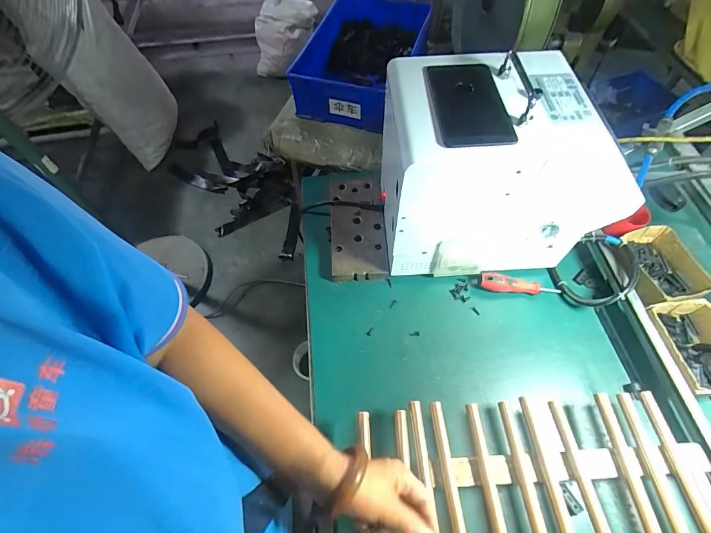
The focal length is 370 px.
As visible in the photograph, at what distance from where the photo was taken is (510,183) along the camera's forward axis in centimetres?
46.7

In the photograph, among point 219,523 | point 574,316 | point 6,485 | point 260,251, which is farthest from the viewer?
point 260,251

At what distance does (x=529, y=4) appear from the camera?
69.3 cm

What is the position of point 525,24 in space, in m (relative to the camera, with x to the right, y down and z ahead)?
(0.336, -0.480, 0.726)

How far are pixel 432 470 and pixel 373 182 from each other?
0.54 metres

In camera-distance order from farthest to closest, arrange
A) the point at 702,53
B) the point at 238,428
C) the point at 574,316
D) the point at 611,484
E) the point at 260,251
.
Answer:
the point at 260,251
the point at 702,53
the point at 574,316
the point at 611,484
the point at 238,428

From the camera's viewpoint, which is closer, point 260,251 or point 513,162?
point 513,162

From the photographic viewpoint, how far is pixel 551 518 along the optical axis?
0.48 meters

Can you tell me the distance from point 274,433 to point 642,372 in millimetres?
559

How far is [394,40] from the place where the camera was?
4.961ft

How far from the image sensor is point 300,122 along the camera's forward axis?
1.25m

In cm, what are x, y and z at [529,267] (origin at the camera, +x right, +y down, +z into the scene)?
(31.6, 0.2, 66.6)

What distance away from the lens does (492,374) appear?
1.948ft

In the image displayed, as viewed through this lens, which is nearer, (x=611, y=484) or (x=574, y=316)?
(x=611, y=484)

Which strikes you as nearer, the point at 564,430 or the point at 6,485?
the point at 6,485

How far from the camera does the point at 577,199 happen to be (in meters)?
0.50

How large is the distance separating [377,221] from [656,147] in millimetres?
494

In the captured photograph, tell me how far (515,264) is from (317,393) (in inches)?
16.10

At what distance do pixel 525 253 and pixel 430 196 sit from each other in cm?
24.3

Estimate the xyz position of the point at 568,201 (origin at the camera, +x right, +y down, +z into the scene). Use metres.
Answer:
(0.294, -0.089, 0.506)

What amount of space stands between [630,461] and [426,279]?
1.237ft

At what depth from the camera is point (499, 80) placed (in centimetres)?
50.9

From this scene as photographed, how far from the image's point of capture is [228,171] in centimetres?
210.3
